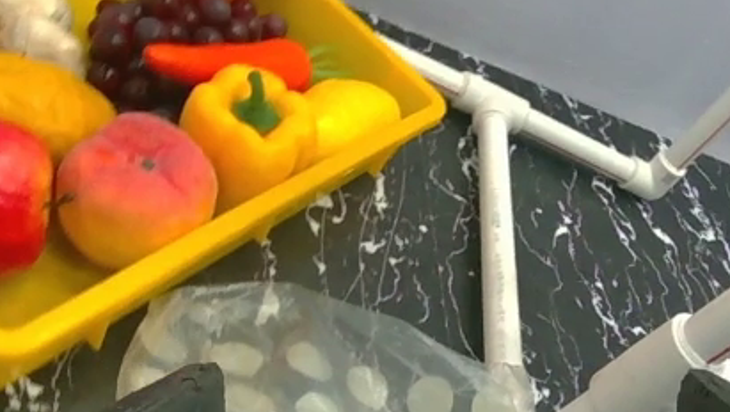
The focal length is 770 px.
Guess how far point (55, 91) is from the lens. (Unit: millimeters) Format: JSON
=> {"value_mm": 429}
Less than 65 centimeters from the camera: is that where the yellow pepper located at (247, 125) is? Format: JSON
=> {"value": true}
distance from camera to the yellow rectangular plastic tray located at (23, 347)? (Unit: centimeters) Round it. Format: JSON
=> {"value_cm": 32}
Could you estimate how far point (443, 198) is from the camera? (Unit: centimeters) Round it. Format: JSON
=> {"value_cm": 61}
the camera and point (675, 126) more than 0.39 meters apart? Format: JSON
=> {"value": true}
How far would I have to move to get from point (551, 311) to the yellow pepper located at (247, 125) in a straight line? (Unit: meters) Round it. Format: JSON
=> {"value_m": 0.28}
